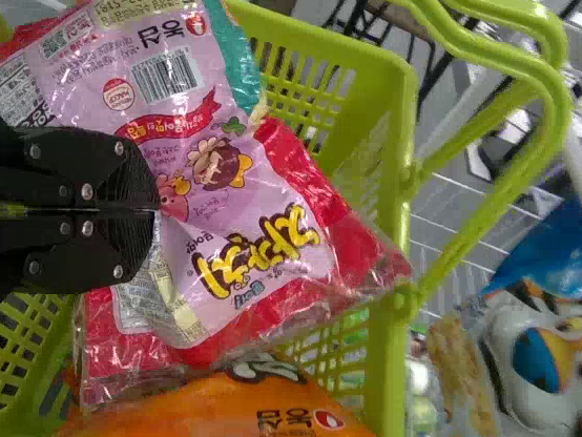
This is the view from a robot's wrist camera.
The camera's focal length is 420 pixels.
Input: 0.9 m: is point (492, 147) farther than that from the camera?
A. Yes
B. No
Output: A.
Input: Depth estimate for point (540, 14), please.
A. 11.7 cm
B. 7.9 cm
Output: A.
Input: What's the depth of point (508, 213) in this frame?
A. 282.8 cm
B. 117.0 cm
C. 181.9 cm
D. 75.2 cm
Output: C.
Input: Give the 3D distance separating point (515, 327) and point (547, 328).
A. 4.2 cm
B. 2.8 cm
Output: B.
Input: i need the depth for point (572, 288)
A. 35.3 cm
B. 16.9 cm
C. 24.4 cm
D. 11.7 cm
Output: A.
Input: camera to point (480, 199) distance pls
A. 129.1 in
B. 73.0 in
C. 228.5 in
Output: B.
